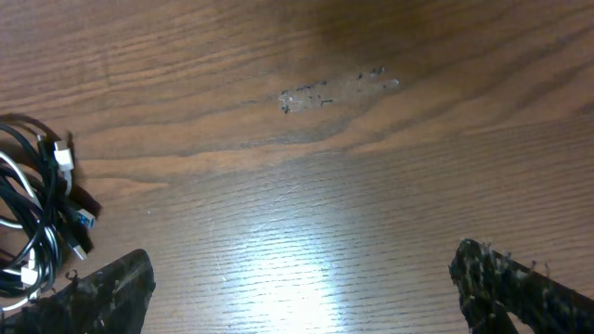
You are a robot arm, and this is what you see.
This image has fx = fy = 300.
Prompt: Estimate the distance between the camera and pixel (175, 58). Measure in inches.
Response: 8.6 inches

Prompt: Which is closer to where the photo was taken from, pixel (242, 295) or pixel (480, 217)?
Response: Pixel (480, 217)

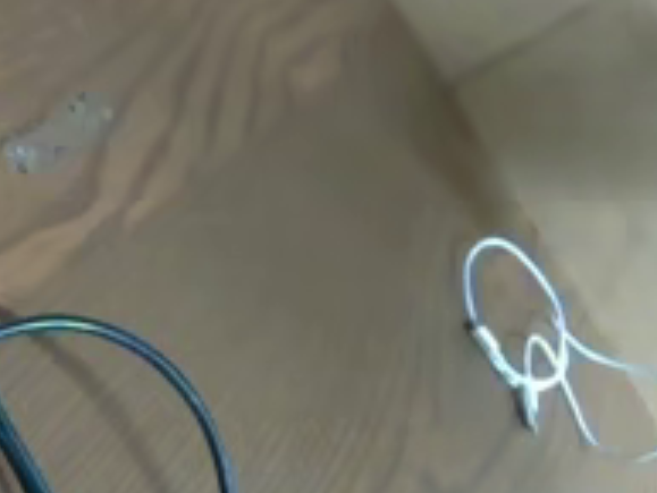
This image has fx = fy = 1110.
Prompt: Estimate the distance between the camera and pixel (624, 409). Measure in inches.
Response: 34.9 inches

Prompt: Which is closer to where the photo was taken from, pixel (107, 236) or pixel (423, 171)?
Response: Pixel (107, 236)

